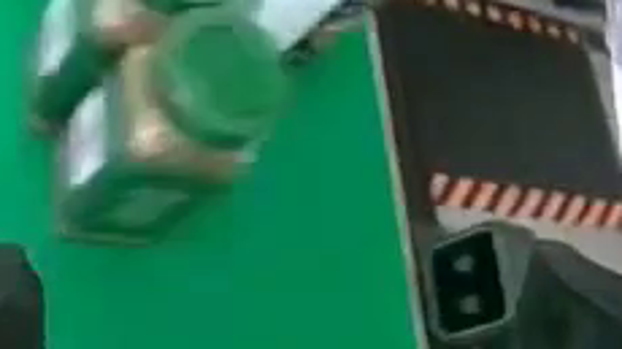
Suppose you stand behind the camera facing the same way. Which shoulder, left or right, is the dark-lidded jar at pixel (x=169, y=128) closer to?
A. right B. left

B. left

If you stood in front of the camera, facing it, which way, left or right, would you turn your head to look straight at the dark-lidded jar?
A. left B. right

B. right

